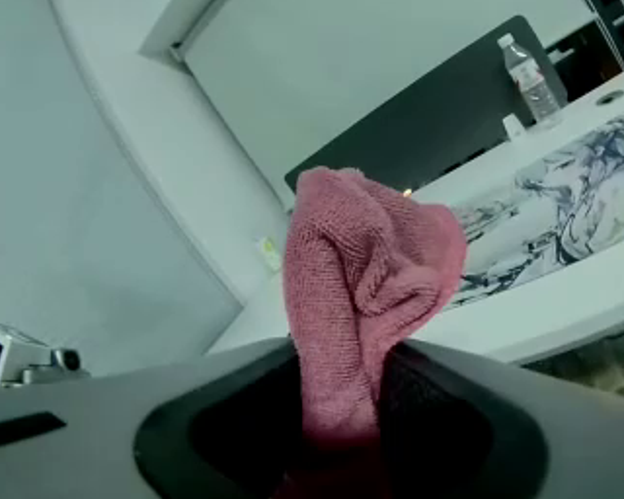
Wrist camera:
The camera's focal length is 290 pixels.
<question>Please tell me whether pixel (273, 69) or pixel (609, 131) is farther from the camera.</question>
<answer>pixel (273, 69)</answer>
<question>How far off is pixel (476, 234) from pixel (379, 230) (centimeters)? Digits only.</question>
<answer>38.5</answer>
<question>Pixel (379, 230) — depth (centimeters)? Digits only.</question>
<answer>9.4</answer>
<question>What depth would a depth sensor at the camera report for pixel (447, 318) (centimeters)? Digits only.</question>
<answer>32.1</answer>
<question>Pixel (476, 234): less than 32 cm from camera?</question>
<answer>No</answer>
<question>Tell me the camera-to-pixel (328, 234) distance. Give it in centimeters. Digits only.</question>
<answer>9.5</answer>
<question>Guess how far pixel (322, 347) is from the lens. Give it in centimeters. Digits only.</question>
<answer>9.8</answer>
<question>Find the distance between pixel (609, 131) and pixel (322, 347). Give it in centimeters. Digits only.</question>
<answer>56.7</answer>
